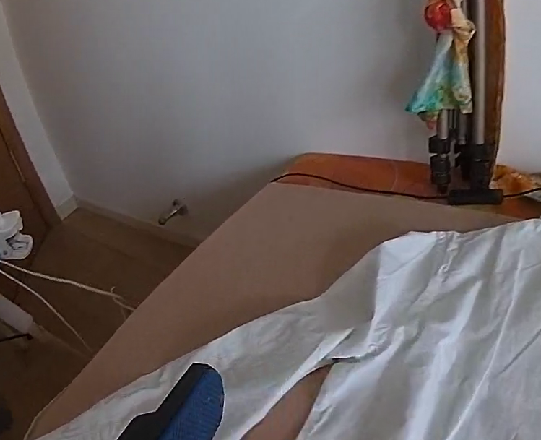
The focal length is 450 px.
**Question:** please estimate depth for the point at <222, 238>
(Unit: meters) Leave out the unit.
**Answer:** 0.600

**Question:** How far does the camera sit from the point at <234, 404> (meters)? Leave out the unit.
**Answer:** 0.355

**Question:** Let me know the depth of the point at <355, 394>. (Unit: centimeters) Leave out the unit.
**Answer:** 33.6

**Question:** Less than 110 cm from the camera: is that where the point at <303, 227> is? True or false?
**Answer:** True.

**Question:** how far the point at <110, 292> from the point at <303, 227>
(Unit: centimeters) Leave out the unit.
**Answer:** 82.2

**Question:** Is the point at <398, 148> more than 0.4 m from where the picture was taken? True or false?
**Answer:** True.

